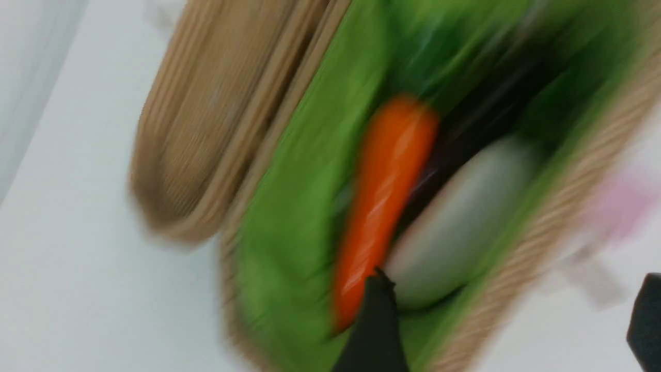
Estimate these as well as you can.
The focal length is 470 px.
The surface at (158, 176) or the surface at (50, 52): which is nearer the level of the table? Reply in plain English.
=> It's the surface at (50, 52).
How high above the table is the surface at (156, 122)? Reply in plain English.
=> It's 1.8 inches up.
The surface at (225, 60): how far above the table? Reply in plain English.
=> Its height is 1.7 inches.
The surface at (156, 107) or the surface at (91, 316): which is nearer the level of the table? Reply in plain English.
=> It's the surface at (91, 316).
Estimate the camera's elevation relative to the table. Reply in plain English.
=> The camera is at 15.0 inches.
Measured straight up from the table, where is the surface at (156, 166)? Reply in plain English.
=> It's 1.7 inches up.
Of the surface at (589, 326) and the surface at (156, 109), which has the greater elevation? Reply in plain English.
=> The surface at (156, 109) is higher.
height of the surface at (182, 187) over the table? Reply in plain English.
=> Its height is 2.0 inches.
